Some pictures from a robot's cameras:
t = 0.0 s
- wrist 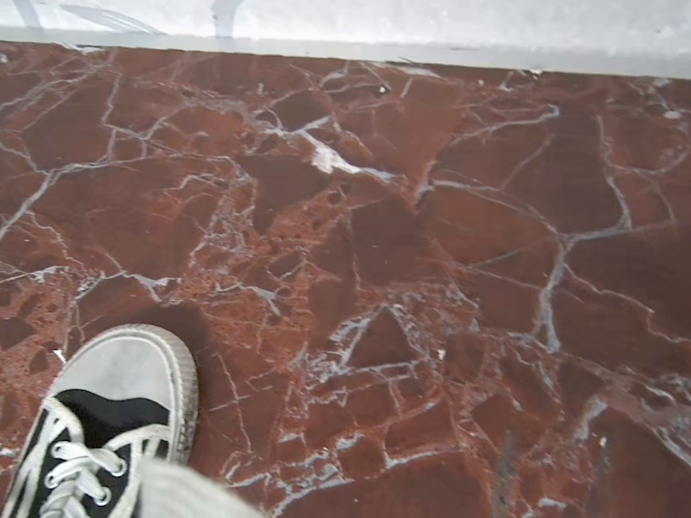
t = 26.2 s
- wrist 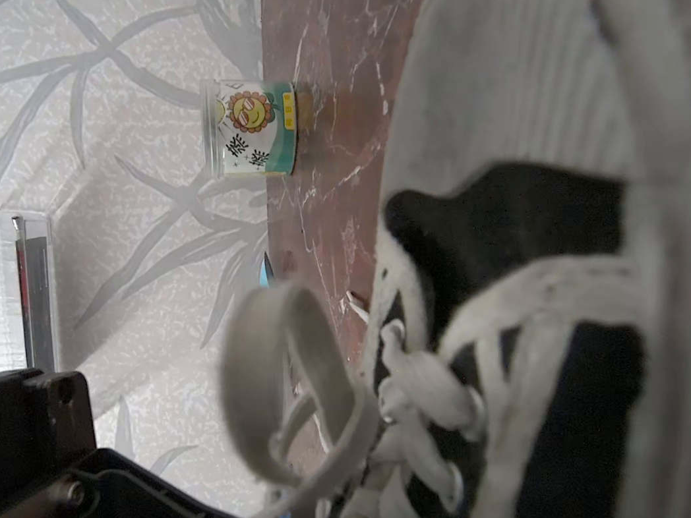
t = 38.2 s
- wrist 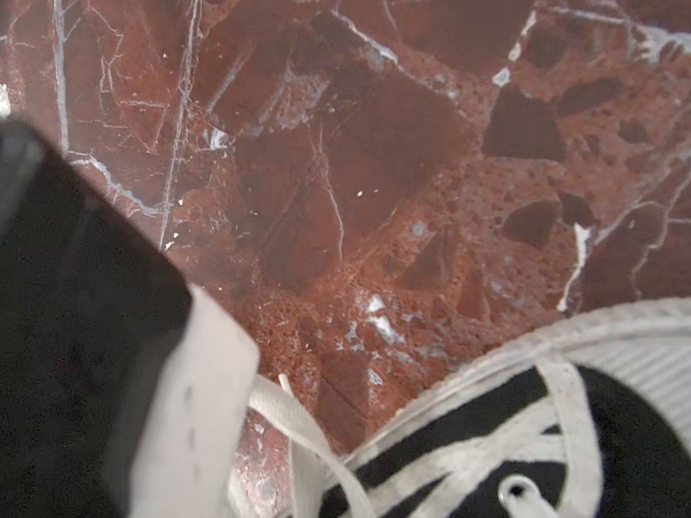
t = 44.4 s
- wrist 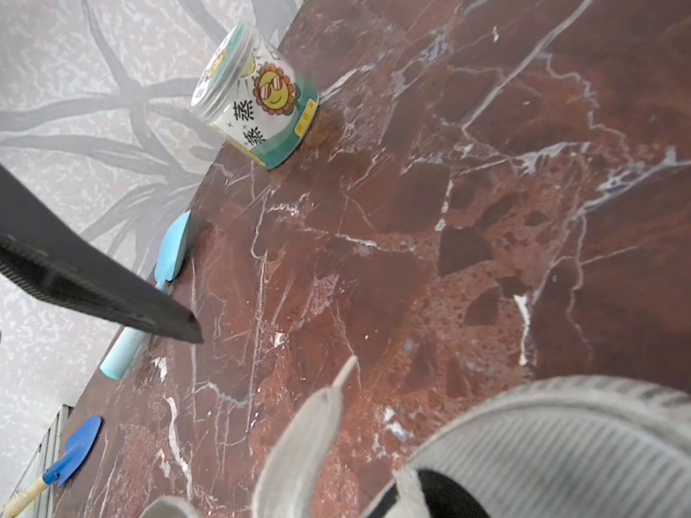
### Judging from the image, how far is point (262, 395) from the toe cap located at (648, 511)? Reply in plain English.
In the real scene, point (262, 395) and the toe cap located at (648, 511) are separated by 20.9 cm, point to point.

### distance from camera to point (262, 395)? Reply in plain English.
The range from the camera to point (262, 395) is 26.6 cm.

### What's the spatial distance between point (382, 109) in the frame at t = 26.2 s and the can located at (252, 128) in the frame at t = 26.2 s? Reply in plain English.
distance from point (382, 109) in the frame at t = 26.2 s to the can located at (252, 128) in the frame at t = 26.2 s is roughly 20.9 cm

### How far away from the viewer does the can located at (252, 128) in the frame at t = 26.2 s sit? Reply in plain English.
The can located at (252, 128) in the frame at t = 26.2 s is at a depth of 40.4 cm.

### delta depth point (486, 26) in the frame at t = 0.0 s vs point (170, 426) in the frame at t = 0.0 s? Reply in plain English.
From the camera, point (486, 26) in the frame at t = 0.0 s is more distant than point (170, 426) in the frame at t = 0.0 s by 20.0 cm.

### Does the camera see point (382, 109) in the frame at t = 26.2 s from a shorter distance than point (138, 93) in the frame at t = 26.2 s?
yes

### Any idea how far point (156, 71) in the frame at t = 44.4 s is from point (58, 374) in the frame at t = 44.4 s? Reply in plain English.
As the crow flies, point (156, 71) in the frame at t = 44.4 s to point (58, 374) in the frame at t = 44.4 s is 44.4 cm.

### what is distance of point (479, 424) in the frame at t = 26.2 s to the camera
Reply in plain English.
From the lens, point (479, 424) in the frame at t = 26.2 s is about 7.4 cm away.

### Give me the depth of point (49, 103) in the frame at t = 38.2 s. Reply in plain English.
The camera is separated from point (49, 103) in the frame at t = 38.2 s by 25.9 cm.

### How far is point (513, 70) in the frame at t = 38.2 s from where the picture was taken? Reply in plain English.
The distance from the camera to point (513, 70) in the frame at t = 38.2 s is 18.0 cm.

